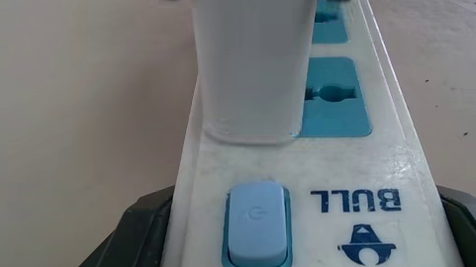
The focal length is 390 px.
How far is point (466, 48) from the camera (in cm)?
18.0
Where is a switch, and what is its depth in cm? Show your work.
Position in the image: (256, 213)
Edge pixels: (228, 225), (286, 225)
Apparent span = 286 - 228 = 58 px
Real span ≈ 1.1 cm
Depth = focal length * real span / apparent span = 390 * 1.1 / 58 = 7.4 cm
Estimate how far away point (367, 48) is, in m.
0.123
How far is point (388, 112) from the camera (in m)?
0.103
